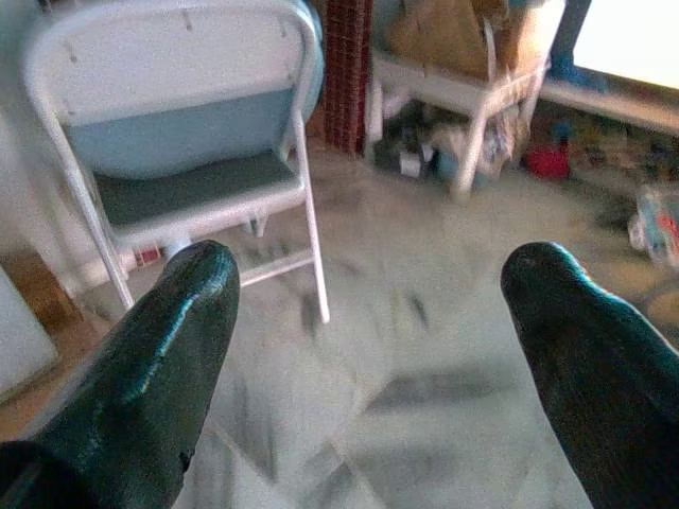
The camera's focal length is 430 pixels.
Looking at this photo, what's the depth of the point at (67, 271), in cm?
109.7 centimetres or so.
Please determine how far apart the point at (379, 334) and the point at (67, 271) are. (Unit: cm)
Roughly 80.6 centimetres in a straight line.
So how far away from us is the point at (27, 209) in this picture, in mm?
965 millimetres or so.
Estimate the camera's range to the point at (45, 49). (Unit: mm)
The camera is 516 millimetres from the point at (45, 49).
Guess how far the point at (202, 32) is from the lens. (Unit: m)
Approximately 0.592 metres.
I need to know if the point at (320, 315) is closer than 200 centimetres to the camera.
Yep.
